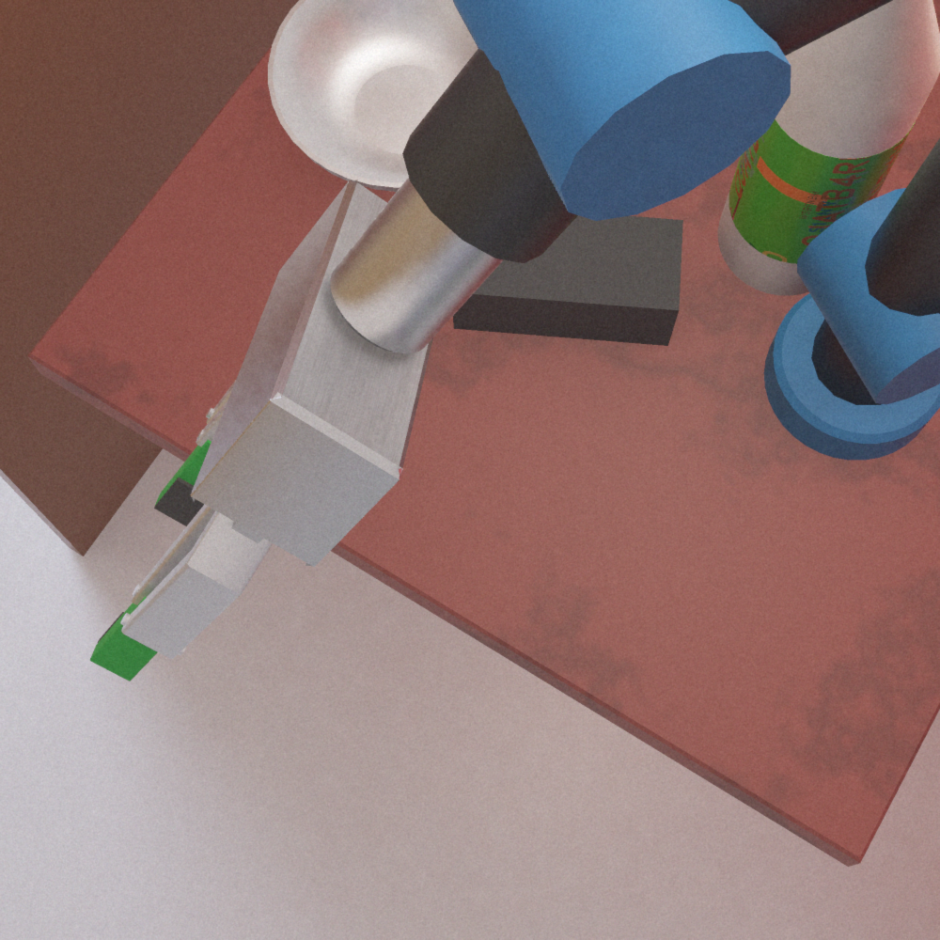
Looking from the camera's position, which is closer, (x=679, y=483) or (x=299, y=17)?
(x=679, y=483)

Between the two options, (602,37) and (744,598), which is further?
(744,598)

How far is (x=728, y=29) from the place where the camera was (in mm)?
386

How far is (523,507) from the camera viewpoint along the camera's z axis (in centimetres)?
79.7

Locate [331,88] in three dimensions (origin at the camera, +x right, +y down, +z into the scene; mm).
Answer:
(-85, -233, 877)

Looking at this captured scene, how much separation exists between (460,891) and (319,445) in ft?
3.640

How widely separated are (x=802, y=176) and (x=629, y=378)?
158 mm

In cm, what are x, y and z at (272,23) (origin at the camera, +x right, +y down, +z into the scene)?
(-18.3, -41.3, 132.9)

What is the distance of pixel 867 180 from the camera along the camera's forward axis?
2.372 ft

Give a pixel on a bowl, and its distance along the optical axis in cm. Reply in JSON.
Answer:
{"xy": [364, 80], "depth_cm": 88.4}

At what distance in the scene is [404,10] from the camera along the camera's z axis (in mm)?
883

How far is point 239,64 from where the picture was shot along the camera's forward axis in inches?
51.75

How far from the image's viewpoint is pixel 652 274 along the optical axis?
2.596 feet

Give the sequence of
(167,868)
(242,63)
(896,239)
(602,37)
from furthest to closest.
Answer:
1. (167,868)
2. (242,63)
3. (896,239)
4. (602,37)

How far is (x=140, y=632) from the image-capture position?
1.721 ft

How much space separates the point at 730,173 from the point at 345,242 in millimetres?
417

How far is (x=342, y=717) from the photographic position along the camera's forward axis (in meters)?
1.529

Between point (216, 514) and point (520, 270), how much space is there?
34.6cm
